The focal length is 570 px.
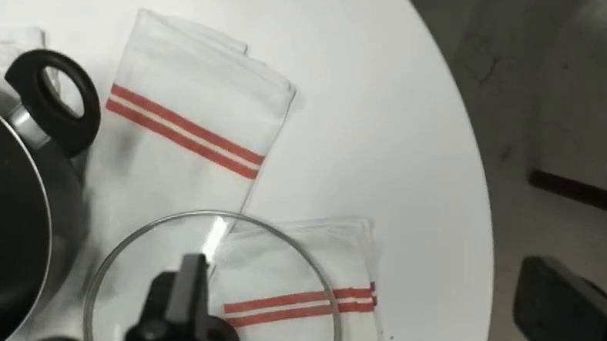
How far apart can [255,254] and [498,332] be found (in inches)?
38.39

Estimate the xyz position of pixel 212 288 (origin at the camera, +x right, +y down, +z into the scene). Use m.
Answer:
(-0.087, 0.113, 0.530)

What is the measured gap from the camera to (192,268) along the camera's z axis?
5.57 inches

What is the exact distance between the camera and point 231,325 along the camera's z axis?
535mm

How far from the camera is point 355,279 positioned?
0.533m

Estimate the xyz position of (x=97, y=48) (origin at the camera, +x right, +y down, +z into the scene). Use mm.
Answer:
(-188, -111, 511)

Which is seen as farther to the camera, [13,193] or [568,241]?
[568,241]

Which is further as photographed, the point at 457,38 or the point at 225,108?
the point at 457,38

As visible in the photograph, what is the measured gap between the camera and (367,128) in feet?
1.710

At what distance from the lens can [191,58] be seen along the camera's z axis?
506 mm

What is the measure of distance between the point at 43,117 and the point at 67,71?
0.131 feet

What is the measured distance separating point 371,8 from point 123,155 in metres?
0.257

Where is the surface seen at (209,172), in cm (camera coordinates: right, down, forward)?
(-8.7, 0.2, 51.7)

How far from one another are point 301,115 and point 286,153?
0.120ft

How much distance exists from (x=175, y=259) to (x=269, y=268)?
90 mm

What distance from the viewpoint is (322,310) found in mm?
537

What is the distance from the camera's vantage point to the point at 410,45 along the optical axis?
20.24 inches

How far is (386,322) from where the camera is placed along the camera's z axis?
543 mm

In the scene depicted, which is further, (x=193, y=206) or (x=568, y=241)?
(x=568, y=241)

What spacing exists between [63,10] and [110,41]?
0.050 meters

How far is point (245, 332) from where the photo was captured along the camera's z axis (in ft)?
1.762
